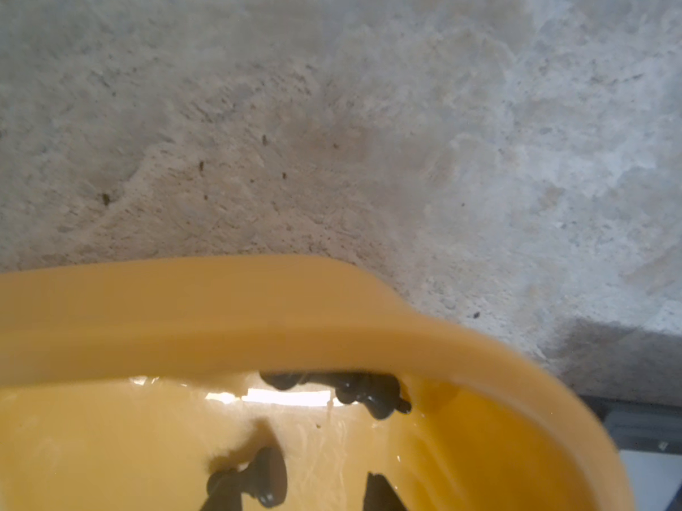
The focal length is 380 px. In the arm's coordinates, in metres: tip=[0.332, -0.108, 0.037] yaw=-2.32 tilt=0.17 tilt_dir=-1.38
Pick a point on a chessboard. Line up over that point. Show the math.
Chessboard: pixel (681, 447)
Going straight down, the gripper lands at: (291, 422)
Gap right in the picture ≈ 0.117 m
Gap up in the picture ≈ -0.004 m
Picture right, in the arm's axes = (cos(yaw), sin(yaw)) = (cos(-2.32), sin(-2.32)) = (-0.681, -0.732)
Picture up, in the arm's axes = (-sin(yaw), cos(yaw)) = (0.732, -0.681)
Move = gap right · picture right + gap up · picture up = 0.117 · (-0.681, -0.732) + (-0.004) · (0.732, -0.681) = (-0.083, -0.083) m
Target = tip + move = (0.332, -0.108) + (-0.083, -0.083) = (0.249, -0.191) m
Distance to move = √((-0.083)² + (-0.083)²) = 0.117 m
Lined up before the move (within 0.02 m)? 0.117 ≥ 0.02, so no
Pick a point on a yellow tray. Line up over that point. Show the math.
Yellow tray: pixel (11, 427)
Going straight down, the gripper lands at: (291, 422)
Gap right in the picture ≈ -0.083 m
Gap up in the picture ≈ 0.003 m
Picture right, in the arm's axes = (cos(yaw), sin(yaw)) = (cos(-2.32), sin(-2.32)) = (-0.681, -0.732)
Picture up, in the arm's axes = (-sin(yaw), cos(yaw)) = (0.732, -0.681)
Move = gap right · picture right + gap up · picture up = -0.083 · (-0.681, -0.732) + 0.003 · (0.732, -0.681) = (0.059, 0.059) m
Target = tip + move = (0.332, -0.108) + (0.059, 0.059) = (0.391, -0.049) m
Distance to move = √(0.059² + 0.059²) = 0.083 m
Lined up before the move (within 0.02 m)? 0.083 ≥ 0.02, so no
